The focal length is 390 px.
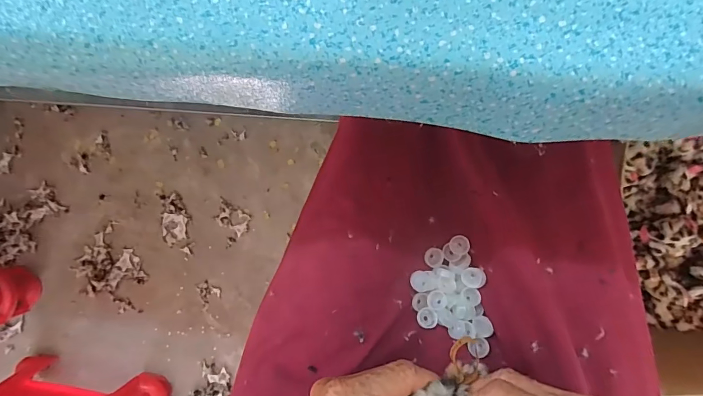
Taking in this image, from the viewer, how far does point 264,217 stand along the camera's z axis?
3.136 ft

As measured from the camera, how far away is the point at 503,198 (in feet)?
0.974

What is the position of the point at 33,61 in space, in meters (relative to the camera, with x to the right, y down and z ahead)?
(-0.148, -0.064, 0.183)

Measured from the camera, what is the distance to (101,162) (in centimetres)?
99.2

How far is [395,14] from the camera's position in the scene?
0.513 ft

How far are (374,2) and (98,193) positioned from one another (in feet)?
3.477

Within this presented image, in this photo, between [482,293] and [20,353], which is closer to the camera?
[482,293]

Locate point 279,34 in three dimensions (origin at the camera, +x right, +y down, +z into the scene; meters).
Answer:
(-0.030, -0.067, 0.162)

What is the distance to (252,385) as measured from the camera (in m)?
0.319

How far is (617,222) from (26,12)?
390 mm

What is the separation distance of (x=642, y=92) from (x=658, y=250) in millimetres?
734

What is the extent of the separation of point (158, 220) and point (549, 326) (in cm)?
92.8

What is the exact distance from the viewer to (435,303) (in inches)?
13.19

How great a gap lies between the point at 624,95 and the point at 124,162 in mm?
1070

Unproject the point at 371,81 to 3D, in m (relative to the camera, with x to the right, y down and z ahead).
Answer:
(0.008, -0.049, 0.167)

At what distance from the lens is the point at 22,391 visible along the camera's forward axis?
841 mm

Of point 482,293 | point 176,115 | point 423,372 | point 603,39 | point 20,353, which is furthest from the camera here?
point 20,353

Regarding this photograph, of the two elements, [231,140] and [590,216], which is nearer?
[590,216]

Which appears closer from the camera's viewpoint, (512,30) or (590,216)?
(512,30)

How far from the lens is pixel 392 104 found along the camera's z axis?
17.9 cm

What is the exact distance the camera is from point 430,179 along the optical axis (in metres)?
0.335

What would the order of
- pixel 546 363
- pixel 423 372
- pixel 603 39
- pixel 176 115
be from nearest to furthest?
pixel 603 39, pixel 423 372, pixel 546 363, pixel 176 115

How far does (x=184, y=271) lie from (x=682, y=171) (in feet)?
3.406
